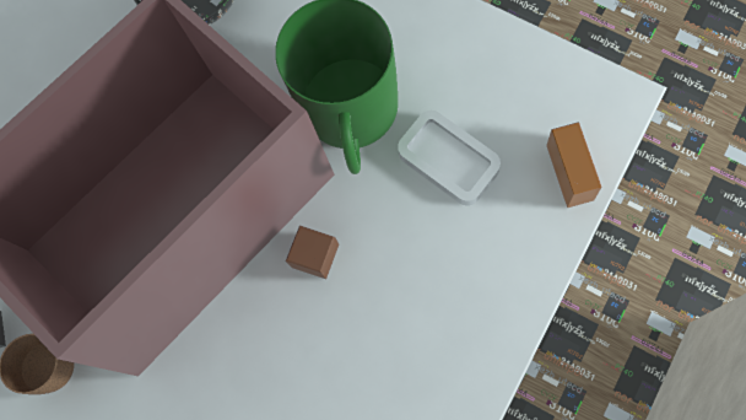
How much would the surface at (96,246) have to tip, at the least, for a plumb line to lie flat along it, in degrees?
90°

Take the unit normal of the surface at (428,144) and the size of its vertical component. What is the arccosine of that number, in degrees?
0°

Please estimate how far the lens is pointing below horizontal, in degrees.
75°

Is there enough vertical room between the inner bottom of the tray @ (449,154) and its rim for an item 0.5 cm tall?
yes

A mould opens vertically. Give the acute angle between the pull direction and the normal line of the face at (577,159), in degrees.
0°

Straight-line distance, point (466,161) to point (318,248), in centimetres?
16.2 cm

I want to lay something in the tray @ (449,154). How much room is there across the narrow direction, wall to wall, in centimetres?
3.8 cm

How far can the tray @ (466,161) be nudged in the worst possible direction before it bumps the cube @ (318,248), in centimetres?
9.9 cm

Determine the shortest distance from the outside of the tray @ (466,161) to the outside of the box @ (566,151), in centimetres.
4.9 cm

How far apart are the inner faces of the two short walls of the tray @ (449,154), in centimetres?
7.4 cm

